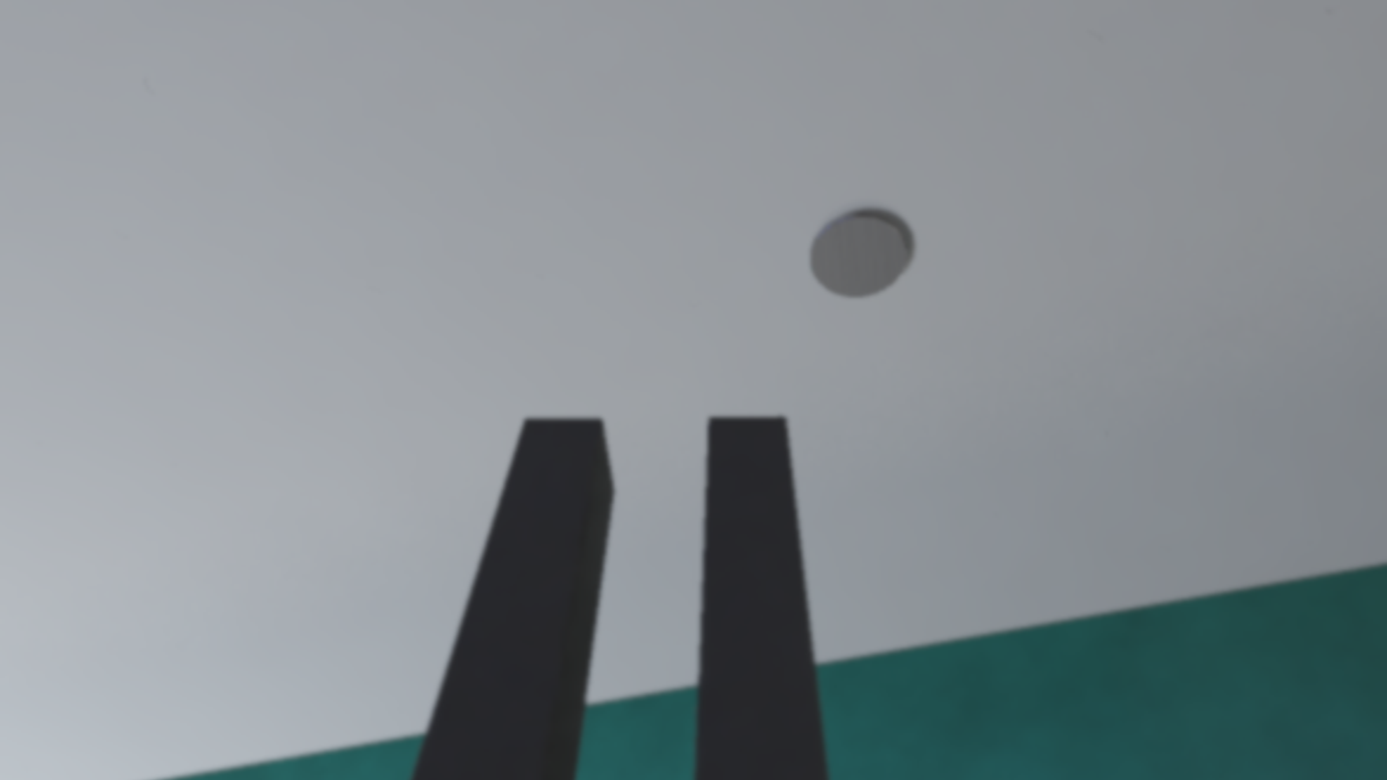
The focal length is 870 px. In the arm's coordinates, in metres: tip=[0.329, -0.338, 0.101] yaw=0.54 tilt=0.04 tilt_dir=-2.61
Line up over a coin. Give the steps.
Coin: at (858, 254)
Spot straight below the gripper: (711, 111)
Offset right in the image ≈ 0.032 m
Offset up in the image ≈ -0.032 m
Image right, in the arm's axes = (cos(yaw), sin(yaw)) = (cos(0.54), sin(0.54)) = (0.858, 0.514)
Image up, in the arm's axes = (-sin(yaw), cos(yaw)) = (-0.514, 0.858)
Move = offset right × image right + offset up × image up = 0.032 × (0.858, 0.514) + (-0.032) × (-0.514, 0.858) = (0.044, -0.011) m
New position = tip + move = (0.329, -0.338) + (0.044, -0.011) = (0.373, -0.349) m
Length of the move = √(0.044² + (-0.011)²) = 0.045 m
Lined up before moving (within 0.02 m)? 0.045 ≥ 0.02, so no
